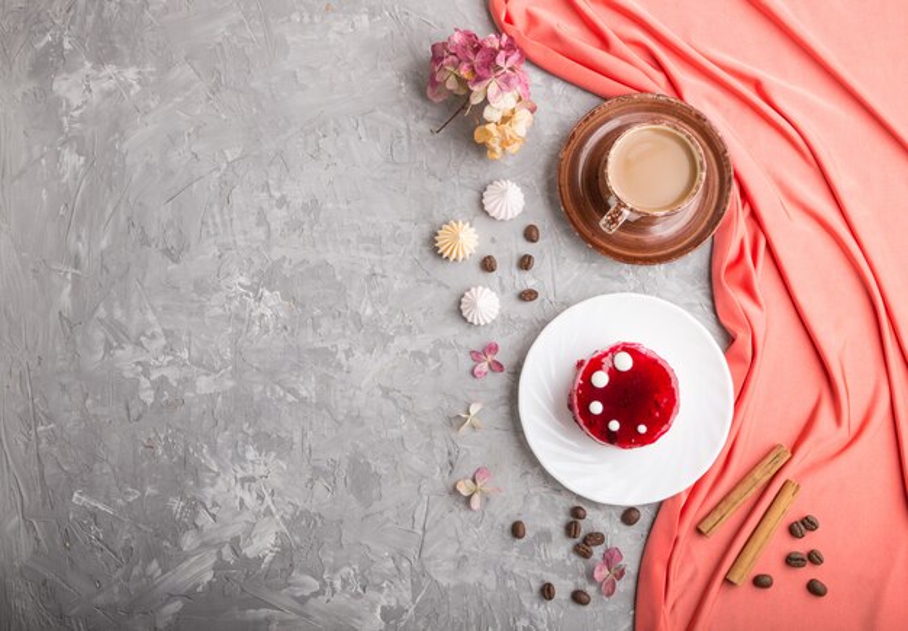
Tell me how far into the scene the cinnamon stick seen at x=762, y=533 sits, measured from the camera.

About 0.846 meters.

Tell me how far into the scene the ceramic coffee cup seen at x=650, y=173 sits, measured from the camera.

About 0.811 meters.

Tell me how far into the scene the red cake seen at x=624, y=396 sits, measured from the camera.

About 0.796 meters.

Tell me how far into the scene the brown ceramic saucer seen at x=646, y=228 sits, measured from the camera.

About 0.827 meters.

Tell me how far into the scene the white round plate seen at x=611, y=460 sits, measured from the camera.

About 0.835 meters.

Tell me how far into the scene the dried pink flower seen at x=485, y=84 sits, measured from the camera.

About 0.809 meters.

